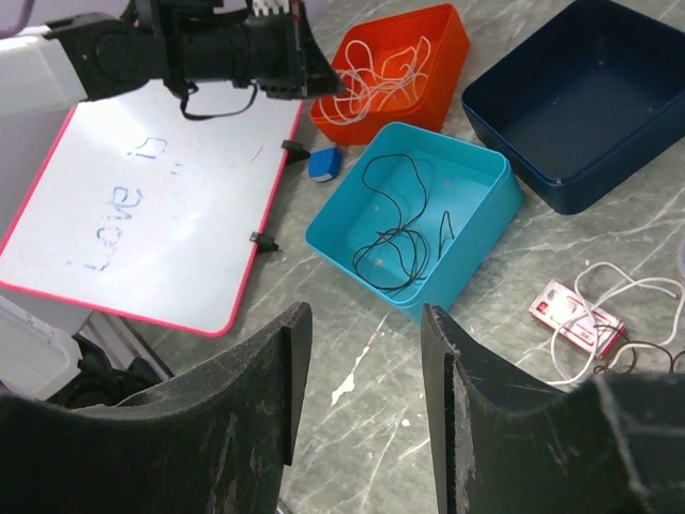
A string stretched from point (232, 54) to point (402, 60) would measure 321 millimetres.
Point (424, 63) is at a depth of 656 millimetres.
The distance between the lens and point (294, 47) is 481 millimetres.
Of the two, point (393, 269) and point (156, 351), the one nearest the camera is point (393, 269).
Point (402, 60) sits 687 millimetres from the camera.
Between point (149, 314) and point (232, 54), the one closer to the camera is point (232, 54).
